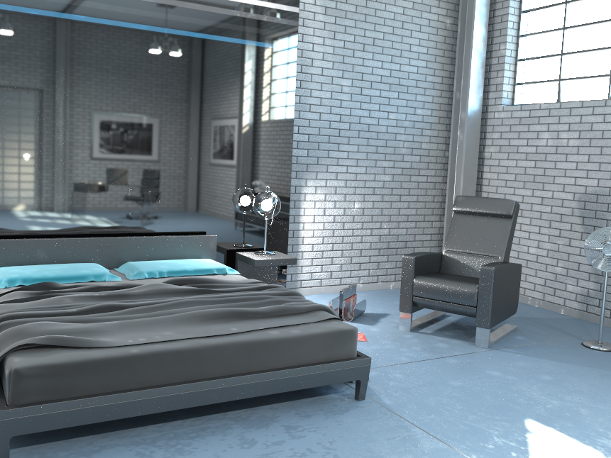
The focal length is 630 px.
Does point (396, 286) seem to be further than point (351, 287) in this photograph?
Yes

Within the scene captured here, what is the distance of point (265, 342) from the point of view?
3291 millimetres

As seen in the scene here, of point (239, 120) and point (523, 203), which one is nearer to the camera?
point (239, 120)

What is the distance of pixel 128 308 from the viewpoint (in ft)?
11.7

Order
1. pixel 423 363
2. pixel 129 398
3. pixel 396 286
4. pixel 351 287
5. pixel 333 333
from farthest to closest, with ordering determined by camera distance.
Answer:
pixel 396 286 → pixel 351 287 → pixel 423 363 → pixel 333 333 → pixel 129 398

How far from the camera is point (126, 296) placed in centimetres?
389

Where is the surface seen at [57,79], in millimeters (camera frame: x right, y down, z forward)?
(-1883, -1141, 4741)

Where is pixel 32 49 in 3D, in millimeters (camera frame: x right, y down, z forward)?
(-2030, -1336, 4628)

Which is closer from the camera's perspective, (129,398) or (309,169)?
(129,398)

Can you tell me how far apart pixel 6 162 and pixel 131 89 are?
3.61ft

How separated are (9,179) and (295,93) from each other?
264 centimetres

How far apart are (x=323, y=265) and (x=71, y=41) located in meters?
3.11

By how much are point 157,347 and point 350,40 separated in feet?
13.6

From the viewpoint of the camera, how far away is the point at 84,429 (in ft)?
10.1

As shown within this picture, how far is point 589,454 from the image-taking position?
3092mm

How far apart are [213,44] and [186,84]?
42cm

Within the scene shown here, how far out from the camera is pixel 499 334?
508 centimetres

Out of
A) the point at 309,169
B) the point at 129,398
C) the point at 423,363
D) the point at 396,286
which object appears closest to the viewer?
the point at 129,398

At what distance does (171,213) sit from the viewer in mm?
5323

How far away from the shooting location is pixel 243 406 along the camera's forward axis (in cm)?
344

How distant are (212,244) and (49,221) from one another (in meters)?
1.32

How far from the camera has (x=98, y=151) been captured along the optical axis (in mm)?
4957

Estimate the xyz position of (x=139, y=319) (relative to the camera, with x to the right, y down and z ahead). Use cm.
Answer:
(-88, 48, 334)
